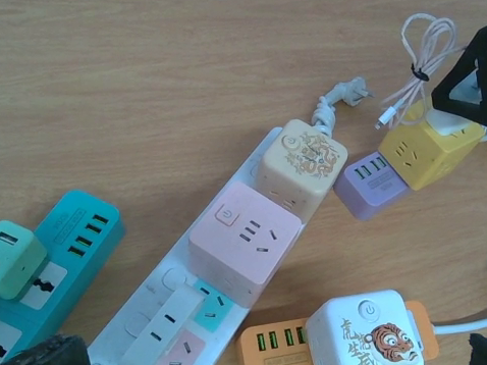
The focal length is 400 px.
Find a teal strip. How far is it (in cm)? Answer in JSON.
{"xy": [45, 267], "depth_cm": 28.8}
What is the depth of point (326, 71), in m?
0.488
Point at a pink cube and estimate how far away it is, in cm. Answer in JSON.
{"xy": [248, 240], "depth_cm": 26.5}
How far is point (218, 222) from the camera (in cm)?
26.8
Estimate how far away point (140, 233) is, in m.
0.347
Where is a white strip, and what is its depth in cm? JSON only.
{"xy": [166, 329], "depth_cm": 23.0}
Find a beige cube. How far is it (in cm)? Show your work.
Position in the image: (300, 163)
Edges: (268, 148), (329, 188)
Span in pixels = √((329 - 268)² + (188 - 148)²) = 73 px
Real span ≈ 5.5 cm
Depth = focal length × real span / span in pixels = 400 × 5.5 / 73 = 30.1 cm
